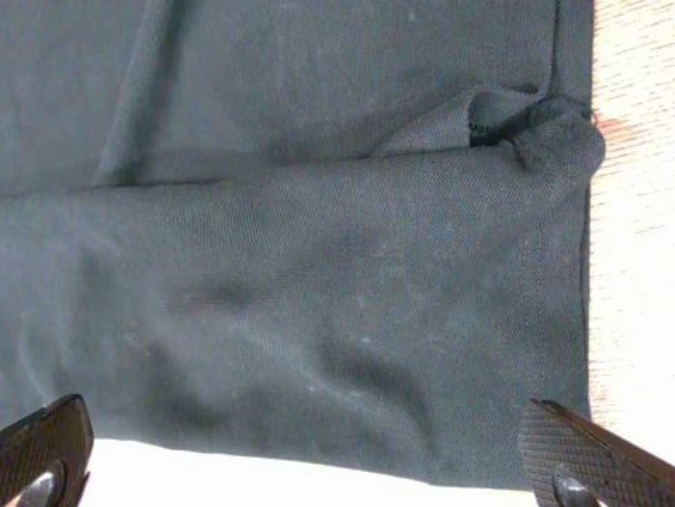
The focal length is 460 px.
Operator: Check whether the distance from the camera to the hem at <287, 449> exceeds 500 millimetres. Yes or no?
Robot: no
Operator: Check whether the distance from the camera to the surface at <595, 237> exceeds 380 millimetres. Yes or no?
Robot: no
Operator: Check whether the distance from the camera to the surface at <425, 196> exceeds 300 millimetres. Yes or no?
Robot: no
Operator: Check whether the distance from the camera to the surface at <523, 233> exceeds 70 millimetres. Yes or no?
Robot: yes
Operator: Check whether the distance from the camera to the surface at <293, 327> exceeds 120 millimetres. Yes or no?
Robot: yes
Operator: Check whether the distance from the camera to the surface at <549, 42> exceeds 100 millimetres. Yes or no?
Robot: yes
